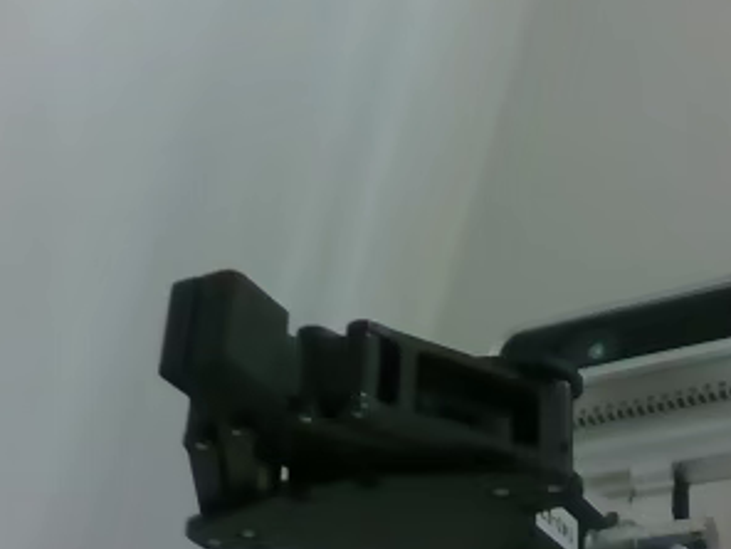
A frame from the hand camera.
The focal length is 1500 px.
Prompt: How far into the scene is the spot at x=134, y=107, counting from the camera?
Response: The spot at x=134, y=107 sits about 87.8cm away.

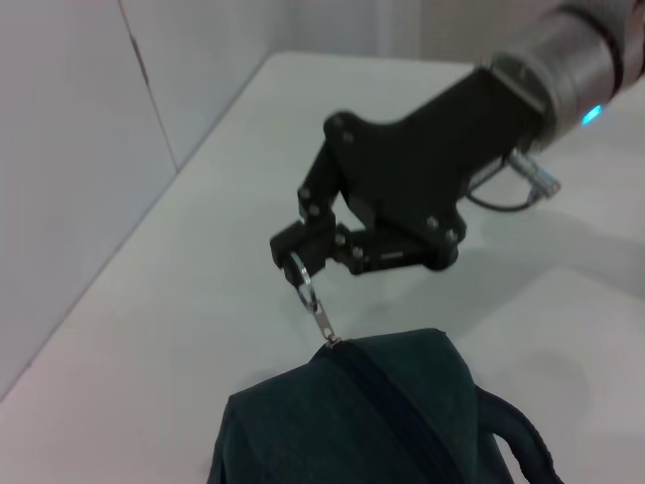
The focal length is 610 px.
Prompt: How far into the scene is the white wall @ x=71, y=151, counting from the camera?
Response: The white wall @ x=71, y=151 sits about 48.8cm away.

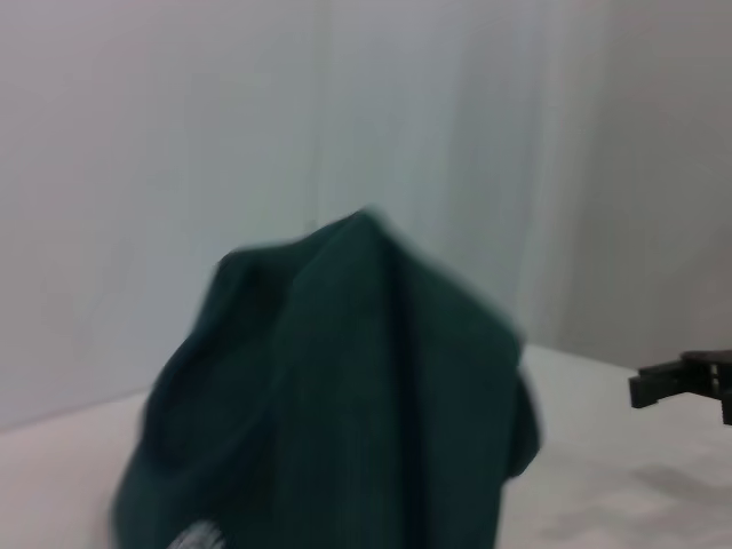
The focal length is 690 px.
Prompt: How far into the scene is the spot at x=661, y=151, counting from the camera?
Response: The spot at x=661, y=151 sits about 158.9cm away.

